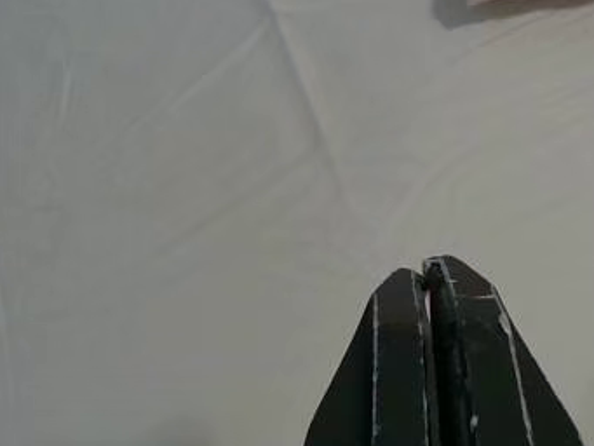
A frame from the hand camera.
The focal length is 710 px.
3D distance between point [488, 405] and point [546, 209] (cm):
31.8
range to point [100, 295] (cm):
43.5
more distant: point [189, 263] or point [500, 319]:
point [189, 263]
depth margin point [60, 154] over point [488, 405] (cm):
42.2
distance between point [391, 197] and point [60, 154] (cm):
23.3
